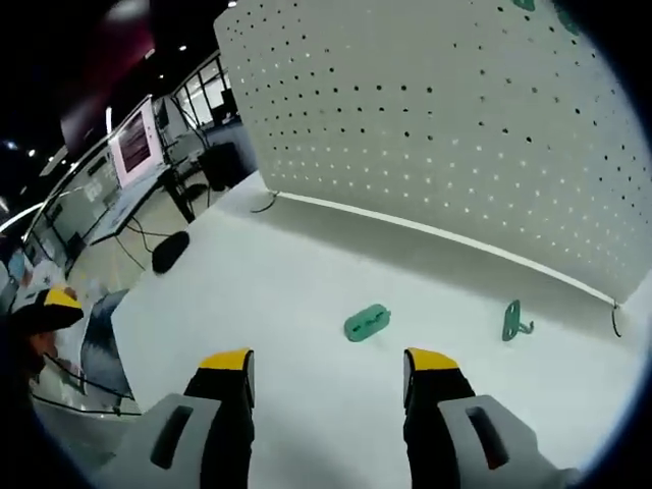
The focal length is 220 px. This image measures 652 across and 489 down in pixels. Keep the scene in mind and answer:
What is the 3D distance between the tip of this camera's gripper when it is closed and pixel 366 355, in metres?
0.065

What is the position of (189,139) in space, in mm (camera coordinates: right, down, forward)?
(-3073, -2492, 3533)

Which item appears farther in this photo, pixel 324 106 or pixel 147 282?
pixel 147 282

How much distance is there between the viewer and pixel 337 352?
183 millimetres

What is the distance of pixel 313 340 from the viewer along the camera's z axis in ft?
0.640

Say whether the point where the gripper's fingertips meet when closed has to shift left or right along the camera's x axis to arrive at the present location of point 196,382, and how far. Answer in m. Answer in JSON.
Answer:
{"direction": "left", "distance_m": 0.067}

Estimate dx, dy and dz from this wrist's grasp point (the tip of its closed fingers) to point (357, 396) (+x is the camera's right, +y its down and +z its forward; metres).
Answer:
(0.012, 0.067, 0.023)

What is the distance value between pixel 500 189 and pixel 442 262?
109 mm

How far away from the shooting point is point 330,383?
0.164m

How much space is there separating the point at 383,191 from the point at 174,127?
19.615 ft

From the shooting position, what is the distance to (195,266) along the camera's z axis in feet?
1.000

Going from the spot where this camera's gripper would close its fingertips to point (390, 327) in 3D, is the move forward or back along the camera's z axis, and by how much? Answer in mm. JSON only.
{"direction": "forward", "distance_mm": 62}

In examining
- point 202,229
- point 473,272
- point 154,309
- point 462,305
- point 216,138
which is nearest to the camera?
point 462,305

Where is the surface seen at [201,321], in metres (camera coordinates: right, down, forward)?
(-0.164, 0.089, 0.230)

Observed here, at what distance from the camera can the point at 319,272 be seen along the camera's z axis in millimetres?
252

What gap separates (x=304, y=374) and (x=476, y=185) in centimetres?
25.4

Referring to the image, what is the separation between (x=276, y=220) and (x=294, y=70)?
0.758 feet

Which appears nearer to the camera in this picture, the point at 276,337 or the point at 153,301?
the point at 276,337

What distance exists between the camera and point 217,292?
0.257 meters

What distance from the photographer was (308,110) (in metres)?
0.227

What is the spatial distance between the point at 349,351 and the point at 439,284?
0.386 ft

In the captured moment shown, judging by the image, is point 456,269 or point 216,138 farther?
point 216,138

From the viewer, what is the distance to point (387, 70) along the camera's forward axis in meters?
0.146

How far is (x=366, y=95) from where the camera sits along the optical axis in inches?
7.03

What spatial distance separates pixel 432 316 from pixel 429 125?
18.8cm

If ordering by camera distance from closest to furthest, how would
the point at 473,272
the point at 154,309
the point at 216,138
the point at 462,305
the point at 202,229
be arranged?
1. the point at 462,305
2. the point at 473,272
3. the point at 154,309
4. the point at 202,229
5. the point at 216,138

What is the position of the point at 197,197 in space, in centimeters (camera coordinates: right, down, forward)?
(-189.0, -78.4, 259.3)
